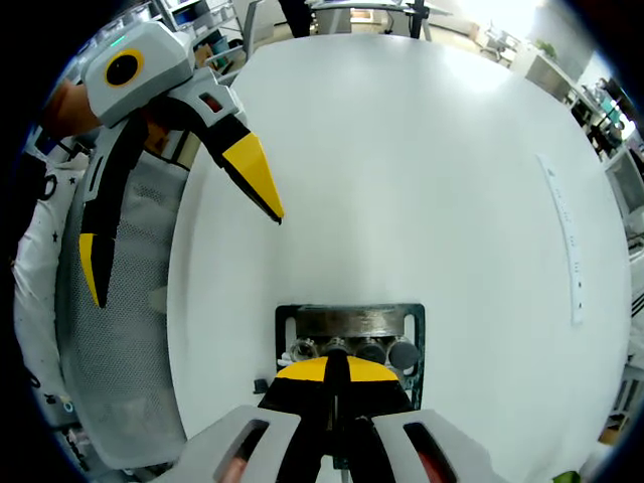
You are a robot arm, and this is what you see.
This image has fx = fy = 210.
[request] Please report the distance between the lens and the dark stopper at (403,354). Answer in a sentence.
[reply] The dark stopper at (403,354) lies at roughly 12.1 cm from the camera.
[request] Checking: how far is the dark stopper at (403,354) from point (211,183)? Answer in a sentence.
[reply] The actual distance between the dark stopper at (403,354) and point (211,183) is close to 28.6 cm.
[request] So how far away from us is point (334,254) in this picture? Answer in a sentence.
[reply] In camera coordinates, point (334,254) has a depth of 20.6 cm.
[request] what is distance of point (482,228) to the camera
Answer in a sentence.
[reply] Point (482,228) lies at roughly 19.9 cm from the camera.
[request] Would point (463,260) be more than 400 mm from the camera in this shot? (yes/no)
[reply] No
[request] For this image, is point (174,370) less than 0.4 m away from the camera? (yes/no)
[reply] Yes
